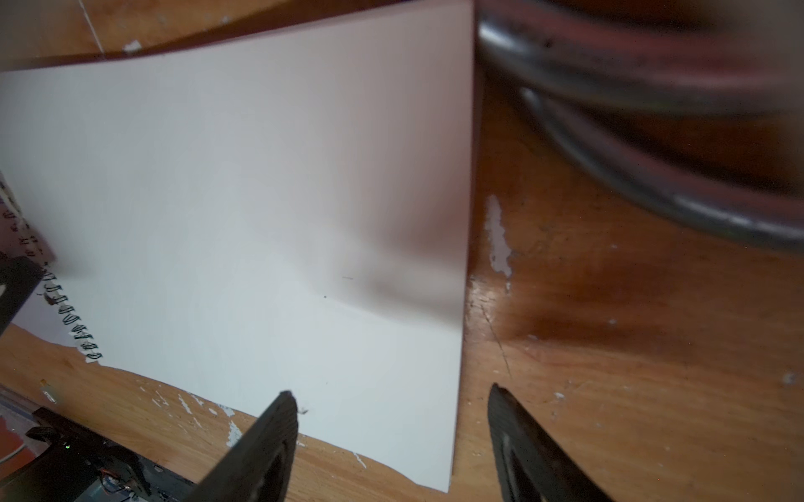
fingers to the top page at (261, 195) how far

The Euclidean distance from the gripper fingertips to the top page at (261, 195) is 91 millimetres.

